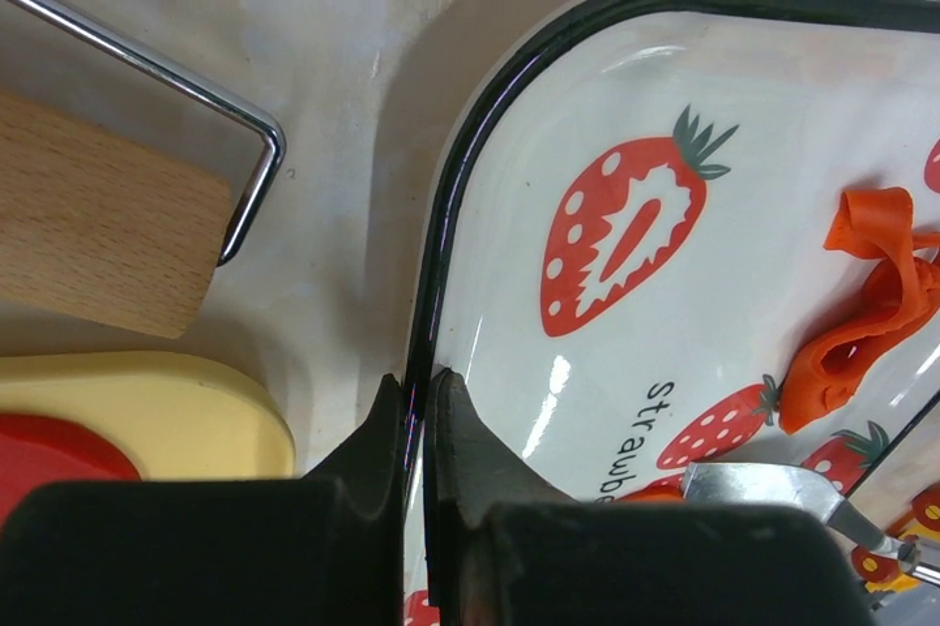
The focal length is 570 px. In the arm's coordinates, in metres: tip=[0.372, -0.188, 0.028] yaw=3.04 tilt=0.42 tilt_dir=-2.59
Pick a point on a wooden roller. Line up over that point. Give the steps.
Wooden roller: pixel (28, 209)
Going straight down, the gripper lands at: (414, 362)
Error right in the picture ≈ -0.065 m
Error up in the picture ≈ 0.069 m
Picture right, in the arm's axes = (cos(yaw), sin(yaw)) = (cos(3.04), sin(3.04)) = (-0.995, 0.101)
Picture up, in the arm's axes = (-sin(yaw), cos(yaw)) = (-0.101, -0.995)
Move = error right × picture right + error up × picture up = -0.065 × (-0.995, 0.101) + 0.069 × (-0.101, -0.995) = (0.058, -0.075) m
Goal = tip + move = (0.372, -0.188) + (0.058, -0.075) = (0.430, -0.263) m
Length of the move = √(0.058² + (-0.075)²) = 0.095 m
Already lined up (within 0.02 m)? 0.095 ≥ 0.02, so no
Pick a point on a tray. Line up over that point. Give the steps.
Tray: pixel (842, 98)
Going straight down, the gripper lands at: (414, 362)
Error right in the picture ≈ 0.114 m
Error up in the picture ≈ 0.065 m
Picture right, in the arm's axes = (cos(yaw), sin(yaw)) = (cos(3.04), sin(3.04)) = (-0.995, 0.101)
Picture up, in the arm's axes = (-sin(yaw), cos(yaw)) = (-0.101, -0.995)
Move = error right × picture right + error up × picture up = 0.114 × (-0.995, 0.101) + 0.065 × (-0.101, -0.995) = (-0.120, -0.053) m
Goal = tip + move = (0.372, -0.188) + (-0.120, -0.053) = (0.252, -0.241) m
Length of the move = √((-0.120)² + (-0.053)²) = 0.131 m
Already lined up (within 0.02 m)? 0.131 ≥ 0.02, so no
